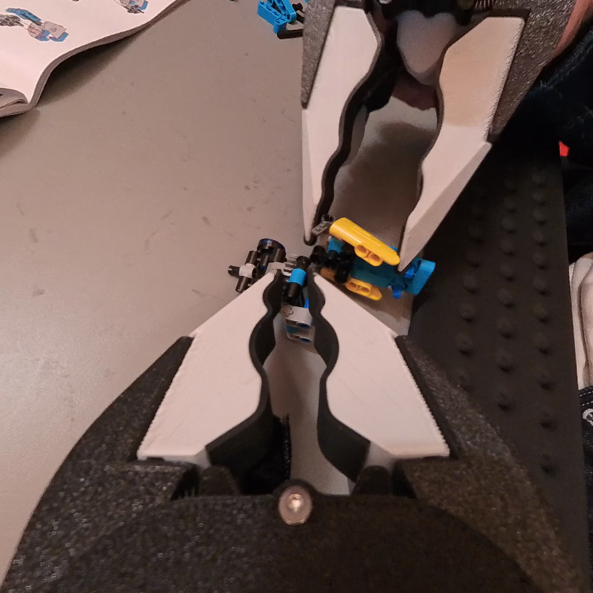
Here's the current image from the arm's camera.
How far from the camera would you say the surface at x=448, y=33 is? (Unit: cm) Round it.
Roughly 14 cm.
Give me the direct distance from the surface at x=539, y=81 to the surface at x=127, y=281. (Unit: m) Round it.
I get 0.30 m.
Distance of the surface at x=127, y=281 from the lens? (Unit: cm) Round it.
That's 16 cm.
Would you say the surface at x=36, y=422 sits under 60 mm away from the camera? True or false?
false
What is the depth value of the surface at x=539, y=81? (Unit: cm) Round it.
22 cm from the camera.
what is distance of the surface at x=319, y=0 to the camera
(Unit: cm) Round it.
Around 14 cm.
